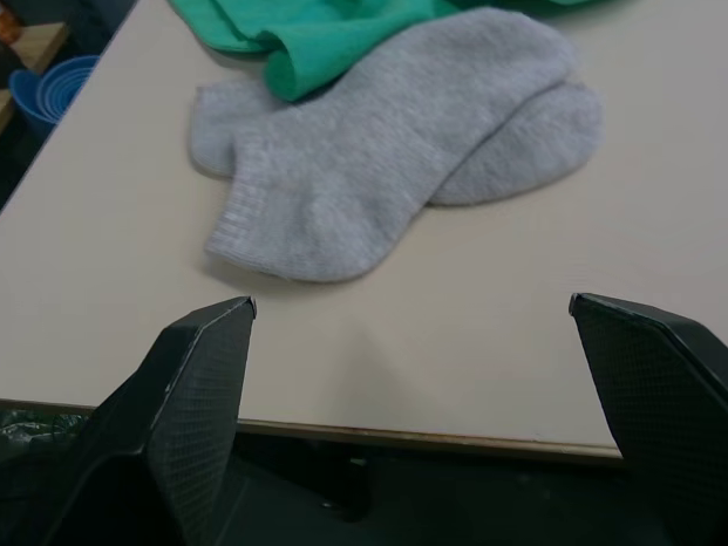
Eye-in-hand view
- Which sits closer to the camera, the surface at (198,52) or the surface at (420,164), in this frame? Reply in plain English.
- The surface at (420,164), by the look of it.
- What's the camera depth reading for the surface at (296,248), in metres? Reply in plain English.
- I'd say 0.171 m.
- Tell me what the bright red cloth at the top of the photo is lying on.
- The cloth at the top is green rather than red, and it's lying on a pale tabletop.
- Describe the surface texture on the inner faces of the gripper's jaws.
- The inner faces have a fine, ridged, grid-like texture.
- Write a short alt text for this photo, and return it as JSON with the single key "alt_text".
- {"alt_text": "Two socks and a piece of green fabric on a pale tabletop, seen between the dark jaws of a gripper."}
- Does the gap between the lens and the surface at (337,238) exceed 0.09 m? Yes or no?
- Yes.
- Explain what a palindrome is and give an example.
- A palindrome is a word or phrase that reads the same forwards and backwards, such as "level".
